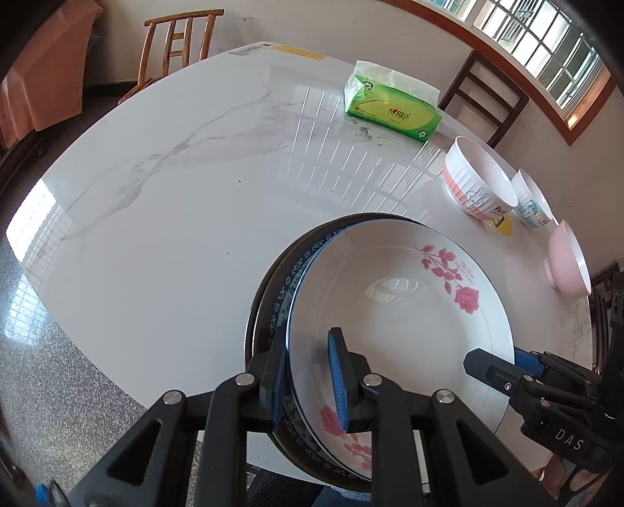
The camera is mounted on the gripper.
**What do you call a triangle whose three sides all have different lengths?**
A scalene triangle

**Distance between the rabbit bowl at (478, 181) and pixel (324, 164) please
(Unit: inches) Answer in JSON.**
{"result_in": 6.6}

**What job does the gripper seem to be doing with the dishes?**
Stacking or picking up plates

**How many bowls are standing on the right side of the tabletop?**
Three

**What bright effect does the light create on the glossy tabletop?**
Reflections of a window

